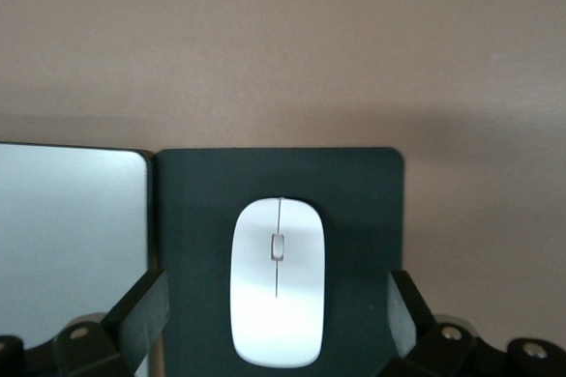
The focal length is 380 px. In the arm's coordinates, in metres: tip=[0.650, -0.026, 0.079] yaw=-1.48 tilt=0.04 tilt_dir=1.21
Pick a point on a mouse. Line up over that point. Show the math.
Mouse: pixel (277, 281)
Spot straight below the gripper: (289, 241)
Offset right in the picture ≈ -0.008 m
Offset up in the picture ≈ -0.026 m
Picture right, in the arm's axes = (cos(yaw), sin(yaw)) = (cos(-1.48), sin(-1.48)) = (0.091, -0.996)
Picture up, in the arm's axes = (-sin(yaw), cos(yaw)) = (0.996, 0.091)
Move = offset right × picture right + offset up × picture up = -0.008 × (0.091, -0.996) + (-0.026) × (0.996, 0.091) = (-0.027, 0.006) m
New position = tip + move = (0.650, -0.026) + (-0.027, 0.006) = (0.623, -0.020) m
Distance to move = √((-0.027)² + 0.006²) = 0.028 m
Lined up to begin with (within 0.02 m)? 0.028 ≥ 0.02, so no
